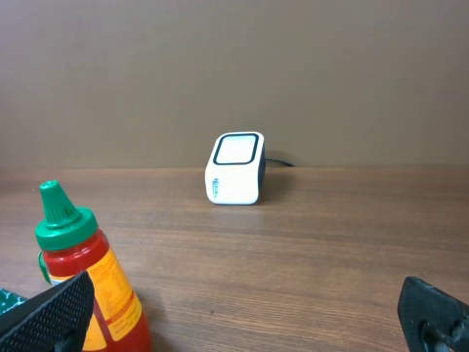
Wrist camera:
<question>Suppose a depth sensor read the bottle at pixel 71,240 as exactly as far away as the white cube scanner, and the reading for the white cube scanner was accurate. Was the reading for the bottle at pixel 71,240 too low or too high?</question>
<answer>too high</answer>
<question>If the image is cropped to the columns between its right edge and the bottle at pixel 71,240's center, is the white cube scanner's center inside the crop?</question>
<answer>yes</answer>
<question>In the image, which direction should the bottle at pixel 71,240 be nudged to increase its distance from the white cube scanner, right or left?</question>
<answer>left</answer>
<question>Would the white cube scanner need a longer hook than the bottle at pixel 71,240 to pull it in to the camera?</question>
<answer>yes</answer>
